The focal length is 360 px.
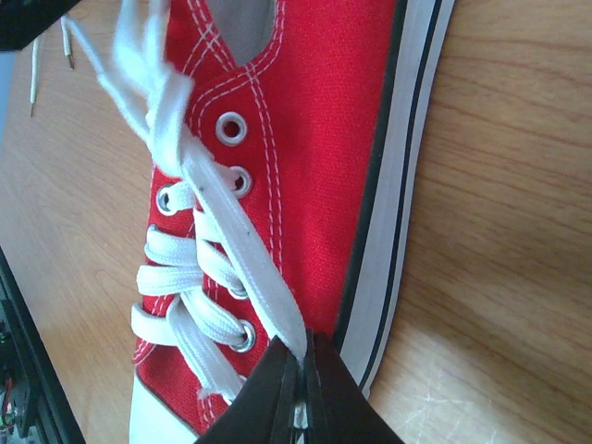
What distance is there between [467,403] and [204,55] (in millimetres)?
123

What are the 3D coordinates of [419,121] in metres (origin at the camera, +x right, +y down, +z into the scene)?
(0.037, -0.030, 0.108)

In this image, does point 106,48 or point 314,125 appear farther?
point 106,48

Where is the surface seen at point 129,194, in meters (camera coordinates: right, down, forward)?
(-0.117, -0.019, 0.253)

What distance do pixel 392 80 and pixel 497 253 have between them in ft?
0.179

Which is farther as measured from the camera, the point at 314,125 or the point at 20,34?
the point at 20,34

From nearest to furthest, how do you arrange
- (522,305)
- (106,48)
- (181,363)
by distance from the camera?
(522,305), (181,363), (106,48)

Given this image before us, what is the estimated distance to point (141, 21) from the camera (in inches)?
4.07

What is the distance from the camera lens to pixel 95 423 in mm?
272

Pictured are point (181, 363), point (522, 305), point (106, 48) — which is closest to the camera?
point (522, 305)

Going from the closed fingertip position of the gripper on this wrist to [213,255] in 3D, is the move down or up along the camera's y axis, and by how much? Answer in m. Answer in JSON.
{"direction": "up", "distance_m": 0.023}

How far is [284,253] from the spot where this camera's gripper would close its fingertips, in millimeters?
28

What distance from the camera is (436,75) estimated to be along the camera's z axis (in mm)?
112

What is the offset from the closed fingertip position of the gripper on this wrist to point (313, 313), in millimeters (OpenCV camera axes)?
(3, -9, 3)

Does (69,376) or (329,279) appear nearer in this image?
(329,279)

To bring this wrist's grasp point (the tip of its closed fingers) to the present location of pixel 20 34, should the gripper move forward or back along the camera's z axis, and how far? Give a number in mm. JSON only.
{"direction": "forward", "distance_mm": 29}

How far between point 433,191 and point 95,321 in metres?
0.277

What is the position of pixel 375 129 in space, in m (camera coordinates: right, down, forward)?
(0.020, -0.023, 0.092)

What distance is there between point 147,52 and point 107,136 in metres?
0.214

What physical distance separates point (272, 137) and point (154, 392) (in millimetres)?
98

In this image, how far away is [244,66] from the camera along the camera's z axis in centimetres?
10.8

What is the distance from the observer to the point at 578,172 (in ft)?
0.286

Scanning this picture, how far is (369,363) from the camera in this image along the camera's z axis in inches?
4.26

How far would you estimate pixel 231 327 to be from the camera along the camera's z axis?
111 mm

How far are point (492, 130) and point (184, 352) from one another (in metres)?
0.111

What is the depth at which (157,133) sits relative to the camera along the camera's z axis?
9.2 centimetres

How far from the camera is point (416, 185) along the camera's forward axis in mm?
114
